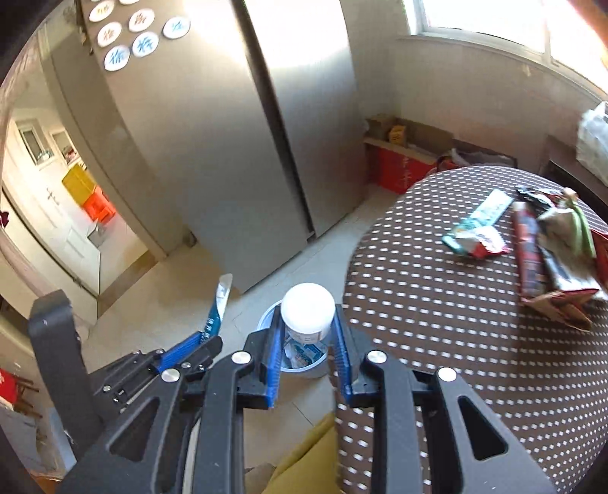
Pixel [320, 279] — depth? (in centimetres)
Answer:
107.0 centimetres
How far is pixel [323, 70] from me, looking through this camera? (in centimetres)
Answer:
69.7 centimetres
What's the camera's distance to pixel [467, 298]? (in centimetres)
Answer:
17.3 centimetres
How much distance separates the camera from pixel [331, 120]? (in centimetres)
Answer:
86.5 centimetres
Estimate how far from the lens pixel [322, 441] is. (in centimetres)
Answer:
29.3 centimetres
